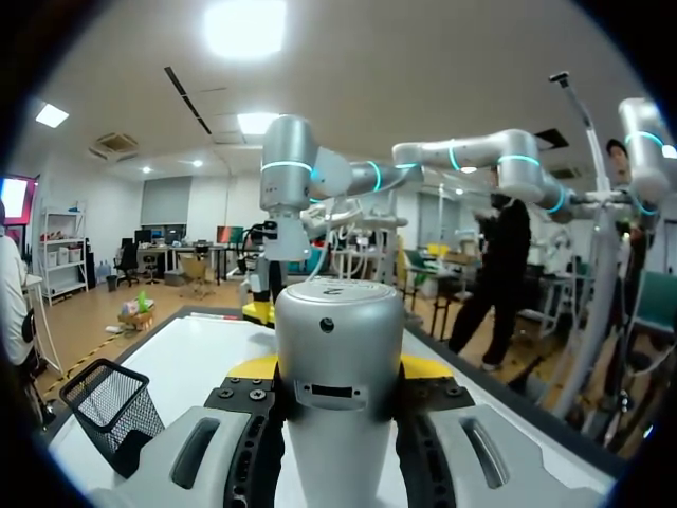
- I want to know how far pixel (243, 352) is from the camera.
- about 36.6 centimetres
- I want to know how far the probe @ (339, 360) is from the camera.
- about 6.8 centimetres
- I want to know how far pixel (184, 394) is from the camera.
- about 21.0 centimetres
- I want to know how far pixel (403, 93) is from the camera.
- about 189.1 centimetres
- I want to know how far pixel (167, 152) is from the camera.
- about 289.4 centimetres
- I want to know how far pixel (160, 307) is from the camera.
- about 233.2 centimetres
